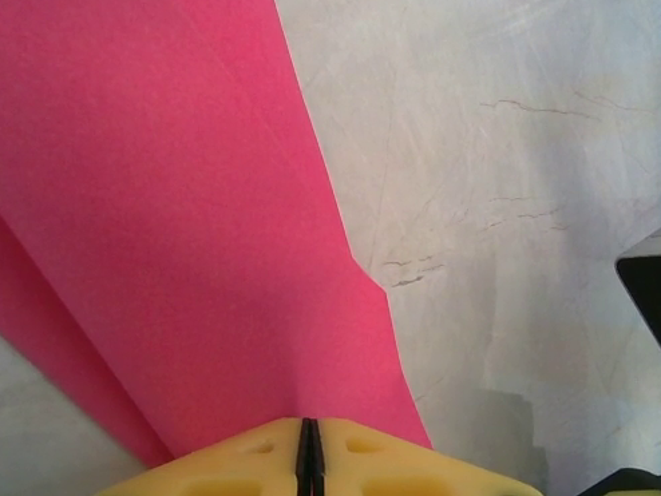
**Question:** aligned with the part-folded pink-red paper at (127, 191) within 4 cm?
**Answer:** No.

